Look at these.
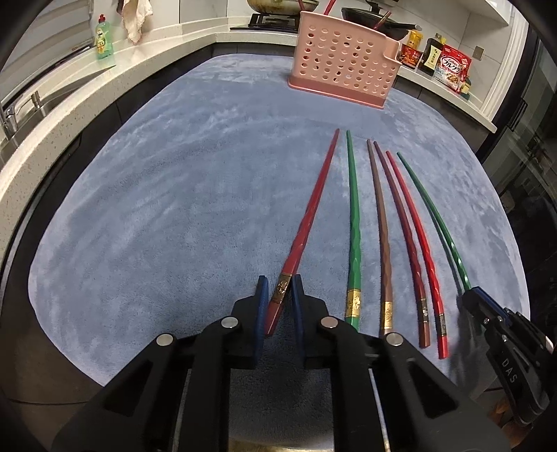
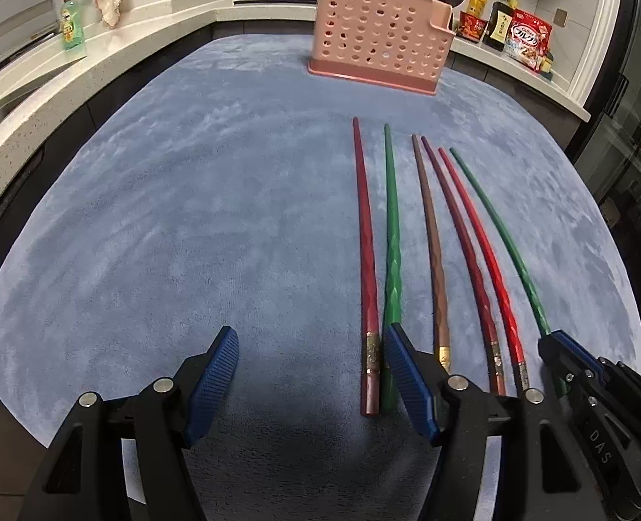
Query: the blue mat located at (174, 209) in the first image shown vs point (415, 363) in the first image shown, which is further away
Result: blue mat located at (174, 209) in the first image shown
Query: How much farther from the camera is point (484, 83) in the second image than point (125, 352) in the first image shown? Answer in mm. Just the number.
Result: 371
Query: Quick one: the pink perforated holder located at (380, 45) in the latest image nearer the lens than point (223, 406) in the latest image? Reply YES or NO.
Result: NO
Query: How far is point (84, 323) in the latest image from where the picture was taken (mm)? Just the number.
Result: 112
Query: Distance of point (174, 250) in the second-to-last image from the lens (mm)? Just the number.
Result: 136
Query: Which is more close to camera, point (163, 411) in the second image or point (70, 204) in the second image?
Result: point (163, 411) in the second image
